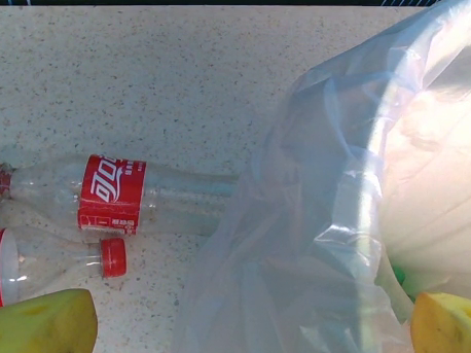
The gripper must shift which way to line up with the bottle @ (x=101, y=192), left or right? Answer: Left.
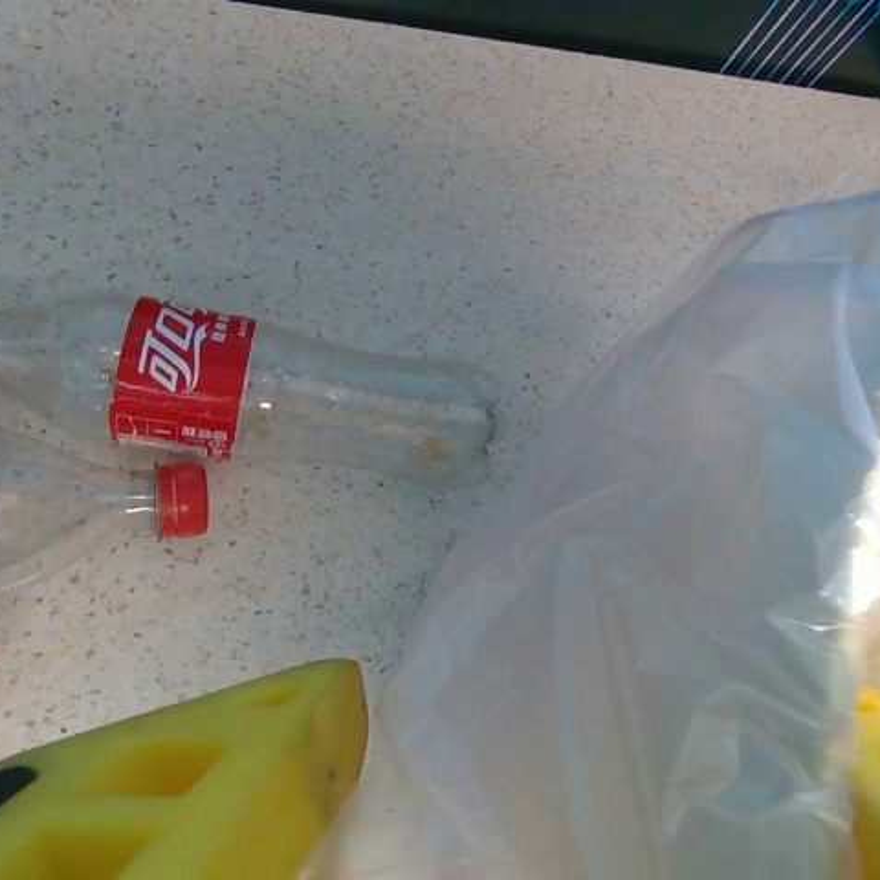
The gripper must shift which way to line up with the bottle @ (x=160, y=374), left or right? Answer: Left.
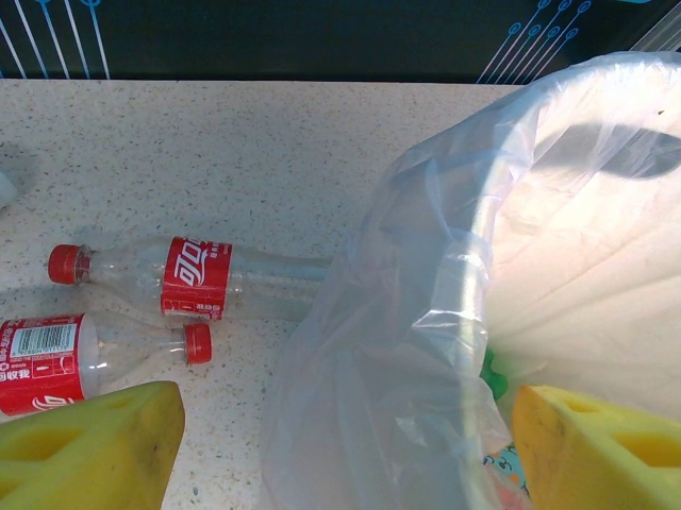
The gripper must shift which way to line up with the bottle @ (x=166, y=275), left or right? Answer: Left.
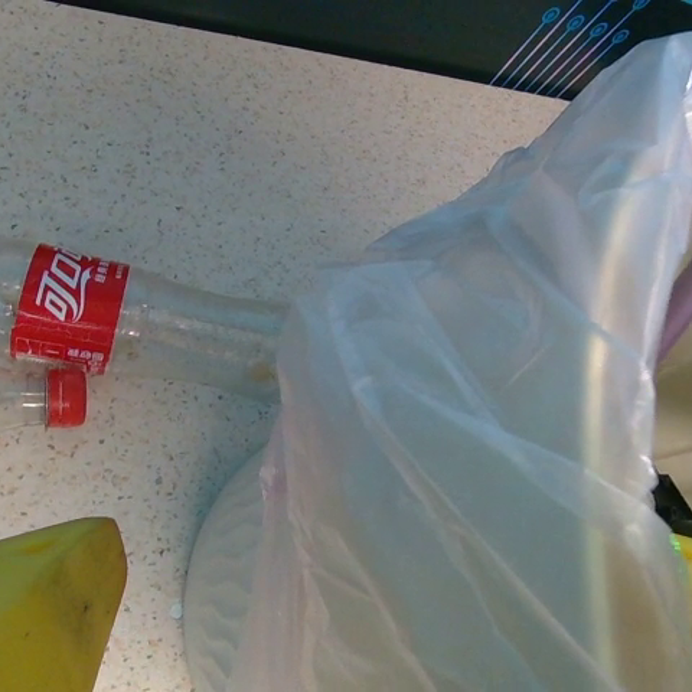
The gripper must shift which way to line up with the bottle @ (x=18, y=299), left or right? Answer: Left.
